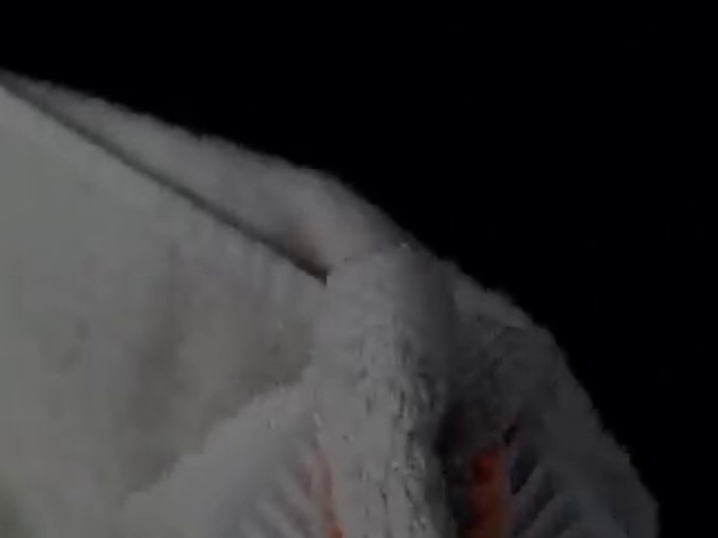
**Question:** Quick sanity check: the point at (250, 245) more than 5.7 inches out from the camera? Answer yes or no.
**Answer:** yes

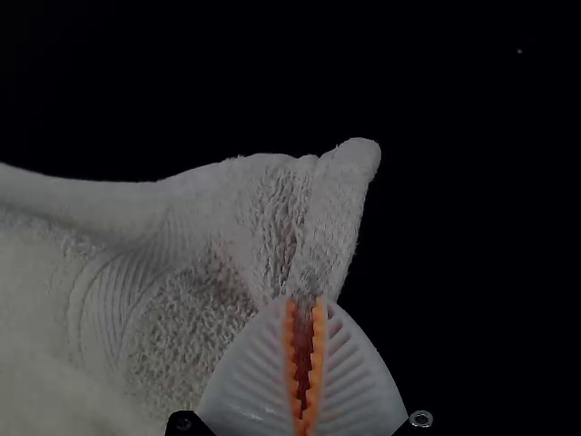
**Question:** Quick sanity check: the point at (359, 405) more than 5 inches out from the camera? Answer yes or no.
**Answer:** no

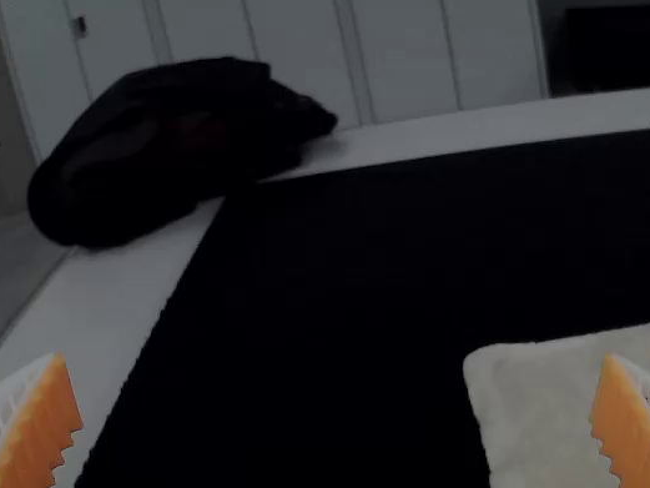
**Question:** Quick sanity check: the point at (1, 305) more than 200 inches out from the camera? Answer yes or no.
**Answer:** no

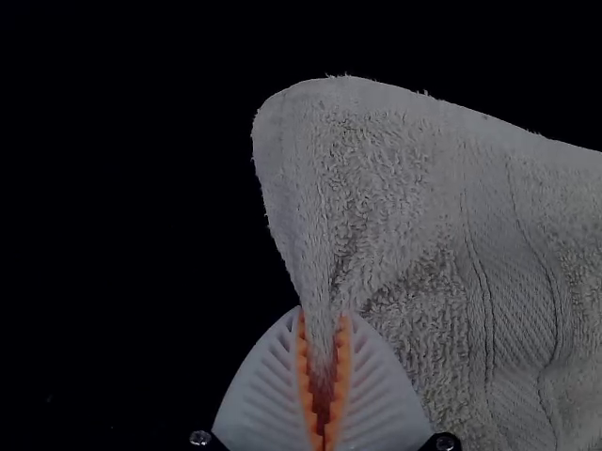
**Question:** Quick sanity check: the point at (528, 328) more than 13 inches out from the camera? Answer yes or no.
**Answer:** no

